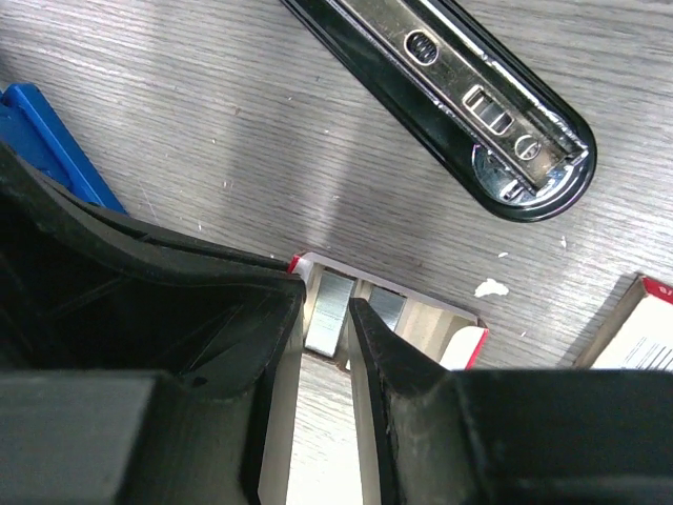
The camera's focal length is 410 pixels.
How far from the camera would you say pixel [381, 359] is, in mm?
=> 89
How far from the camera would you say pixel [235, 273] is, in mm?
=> 118
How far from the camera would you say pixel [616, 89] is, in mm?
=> 118
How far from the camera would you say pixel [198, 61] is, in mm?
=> 155
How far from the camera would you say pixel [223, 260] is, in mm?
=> 124
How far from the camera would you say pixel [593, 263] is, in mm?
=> 131
